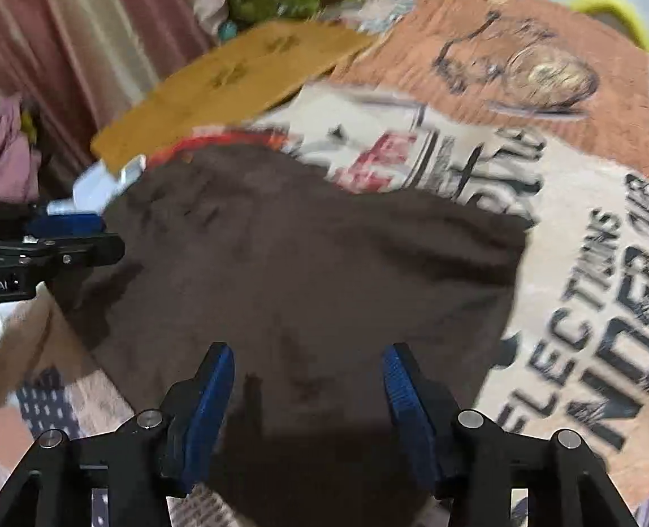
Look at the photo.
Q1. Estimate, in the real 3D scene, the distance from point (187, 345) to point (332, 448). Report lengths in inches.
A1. 3.2

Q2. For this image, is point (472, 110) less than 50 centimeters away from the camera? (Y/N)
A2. Y

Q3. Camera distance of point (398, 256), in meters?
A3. 0.143

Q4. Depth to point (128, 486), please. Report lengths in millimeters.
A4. 50

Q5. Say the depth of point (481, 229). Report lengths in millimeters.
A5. 136

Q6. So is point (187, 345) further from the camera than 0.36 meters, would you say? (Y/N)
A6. N

